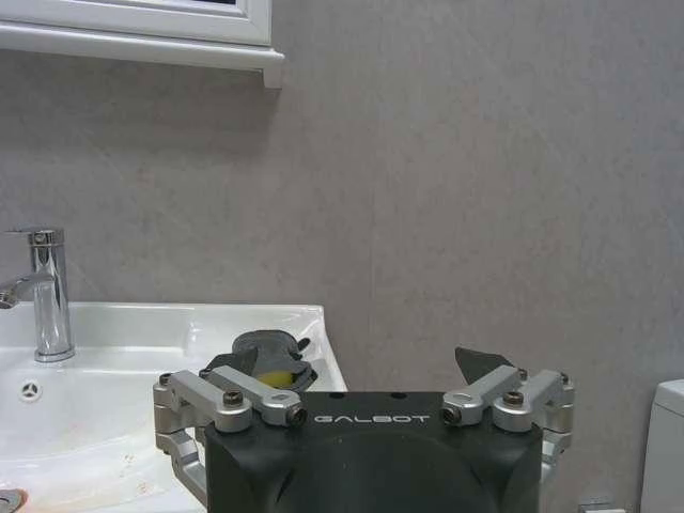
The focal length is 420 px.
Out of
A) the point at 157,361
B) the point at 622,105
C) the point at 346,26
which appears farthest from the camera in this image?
the point at 622,105

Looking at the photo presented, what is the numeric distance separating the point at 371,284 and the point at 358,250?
67 millimetres

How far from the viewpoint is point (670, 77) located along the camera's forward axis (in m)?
0.781

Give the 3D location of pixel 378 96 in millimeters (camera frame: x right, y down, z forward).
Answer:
(75, -282, 714)

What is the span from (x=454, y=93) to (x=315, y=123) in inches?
9.99

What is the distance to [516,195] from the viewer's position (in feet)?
2.512

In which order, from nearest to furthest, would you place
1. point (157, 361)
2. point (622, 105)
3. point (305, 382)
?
point (305, 382) → point (157, 361) → point (622, 105)

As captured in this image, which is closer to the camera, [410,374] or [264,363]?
[264,363]

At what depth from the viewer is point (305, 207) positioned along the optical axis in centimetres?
72.1

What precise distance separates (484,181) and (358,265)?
0.913ft

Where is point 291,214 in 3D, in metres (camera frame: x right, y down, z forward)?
(-0.076, -0.079, 0.718)

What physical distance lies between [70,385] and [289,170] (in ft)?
1.498

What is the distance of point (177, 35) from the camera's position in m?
0.558

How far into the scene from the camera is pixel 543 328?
2.630 feet

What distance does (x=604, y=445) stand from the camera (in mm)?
842

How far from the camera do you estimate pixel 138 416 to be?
0.572 metres

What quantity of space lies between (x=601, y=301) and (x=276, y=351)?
65.5cm

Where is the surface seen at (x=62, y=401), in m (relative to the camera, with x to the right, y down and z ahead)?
(-0.373, 0.193, 0.562)

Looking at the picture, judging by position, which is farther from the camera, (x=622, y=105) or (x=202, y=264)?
(x=622, y=105)

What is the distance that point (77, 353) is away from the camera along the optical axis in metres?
0.633

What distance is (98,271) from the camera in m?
0.680

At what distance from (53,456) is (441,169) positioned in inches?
28.83

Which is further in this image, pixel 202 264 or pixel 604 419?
pixel 604 419
